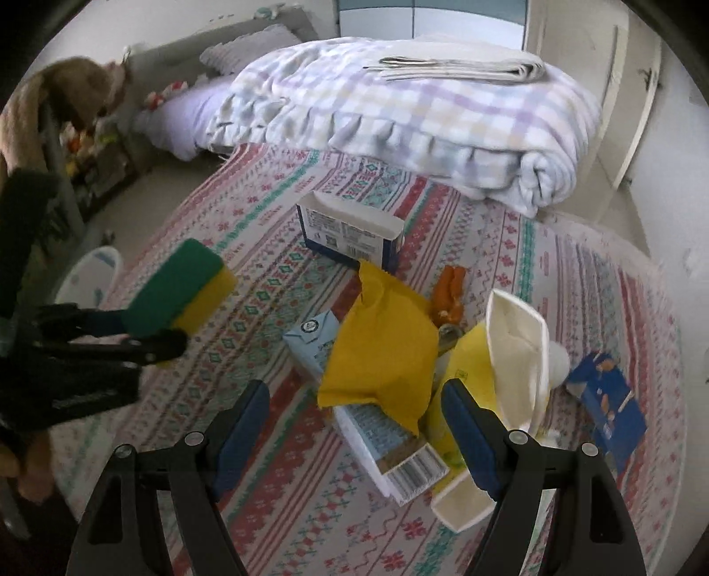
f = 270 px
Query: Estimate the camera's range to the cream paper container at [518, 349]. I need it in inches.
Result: About 4.5 in
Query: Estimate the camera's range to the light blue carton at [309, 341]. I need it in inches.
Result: About 6.3 in
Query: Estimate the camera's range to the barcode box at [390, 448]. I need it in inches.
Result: About 4.8 in
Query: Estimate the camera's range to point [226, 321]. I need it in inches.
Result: About 8.6 in
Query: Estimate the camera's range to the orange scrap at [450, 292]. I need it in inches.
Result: About 8.5 in
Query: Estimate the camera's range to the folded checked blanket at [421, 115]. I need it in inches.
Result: About 9.2 in
